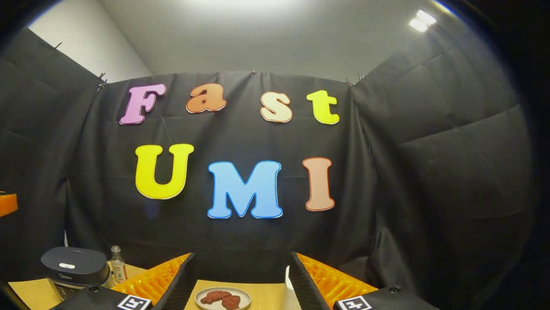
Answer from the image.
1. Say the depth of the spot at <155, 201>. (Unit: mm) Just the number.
781
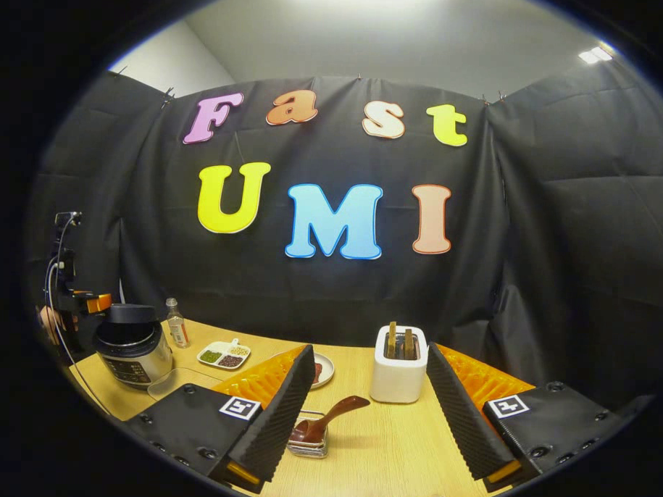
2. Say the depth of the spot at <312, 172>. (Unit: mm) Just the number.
846
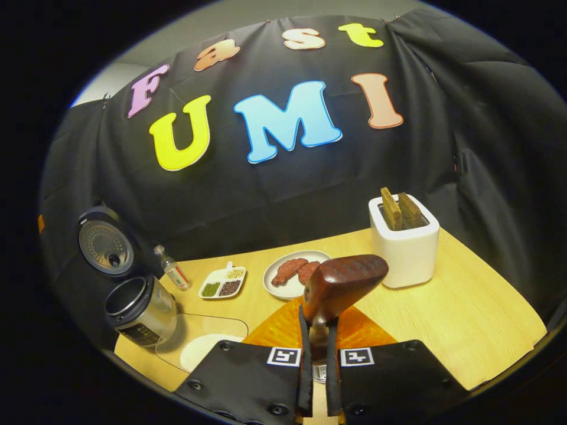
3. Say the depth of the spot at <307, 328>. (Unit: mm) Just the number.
86
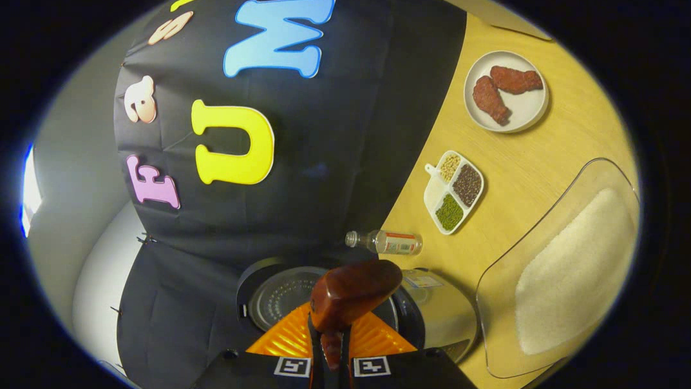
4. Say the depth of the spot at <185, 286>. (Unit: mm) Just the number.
855
